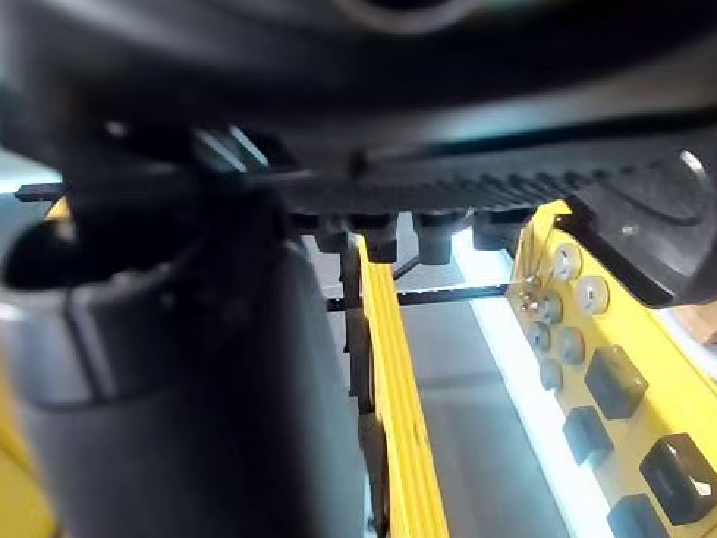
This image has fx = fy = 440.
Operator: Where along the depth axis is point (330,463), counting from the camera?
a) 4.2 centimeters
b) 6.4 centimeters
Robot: b
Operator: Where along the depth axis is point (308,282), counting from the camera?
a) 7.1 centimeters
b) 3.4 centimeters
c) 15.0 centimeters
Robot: a
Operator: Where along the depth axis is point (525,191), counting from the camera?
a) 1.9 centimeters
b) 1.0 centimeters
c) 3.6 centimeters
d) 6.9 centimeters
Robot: d
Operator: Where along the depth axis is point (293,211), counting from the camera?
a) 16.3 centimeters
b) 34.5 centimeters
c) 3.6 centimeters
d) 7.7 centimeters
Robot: d
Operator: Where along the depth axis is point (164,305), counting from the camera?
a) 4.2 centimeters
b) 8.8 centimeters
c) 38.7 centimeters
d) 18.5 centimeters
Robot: a
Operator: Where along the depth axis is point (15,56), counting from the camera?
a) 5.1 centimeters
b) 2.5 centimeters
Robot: a
